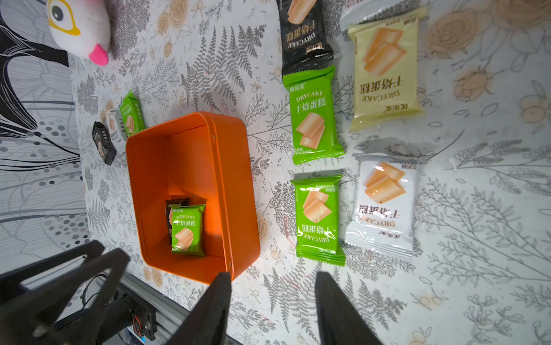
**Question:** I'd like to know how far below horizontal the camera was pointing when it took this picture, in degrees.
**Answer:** 60

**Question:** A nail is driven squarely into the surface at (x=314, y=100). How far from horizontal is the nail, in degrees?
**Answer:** 88

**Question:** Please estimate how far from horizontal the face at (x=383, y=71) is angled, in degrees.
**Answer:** 2

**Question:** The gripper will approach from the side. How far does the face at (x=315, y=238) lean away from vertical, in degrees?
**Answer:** 88

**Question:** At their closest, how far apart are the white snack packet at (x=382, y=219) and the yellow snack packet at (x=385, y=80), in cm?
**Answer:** 2.0

